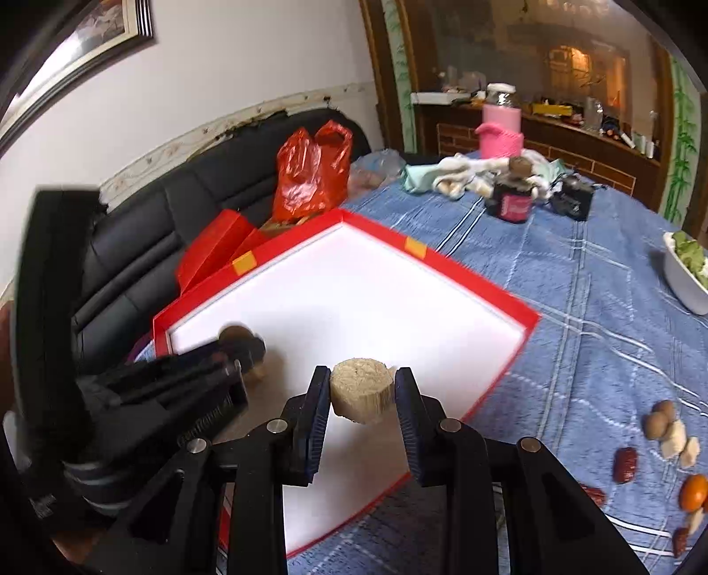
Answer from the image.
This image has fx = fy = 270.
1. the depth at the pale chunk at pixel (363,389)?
approx. 4.2 inches
